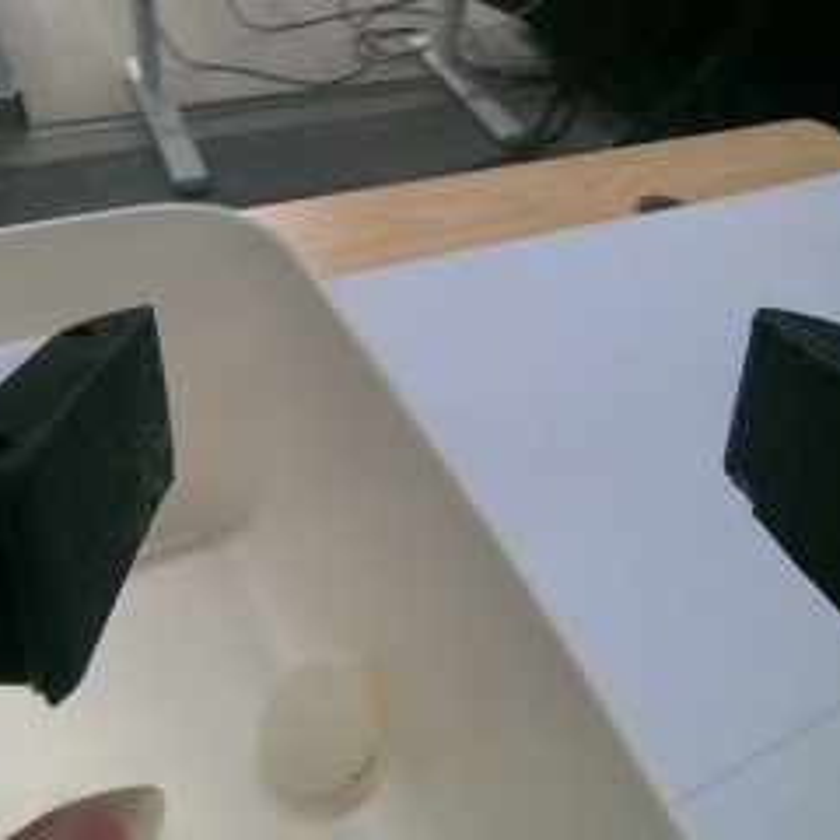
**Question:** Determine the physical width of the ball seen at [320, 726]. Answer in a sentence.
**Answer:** The ball seen at [320, 726] is approximately 39 mm in width.

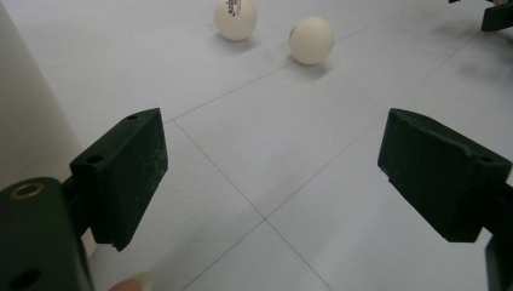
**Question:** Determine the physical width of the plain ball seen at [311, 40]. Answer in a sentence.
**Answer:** The plain ball seen at [311, 40] is approximately 38 mm in width.

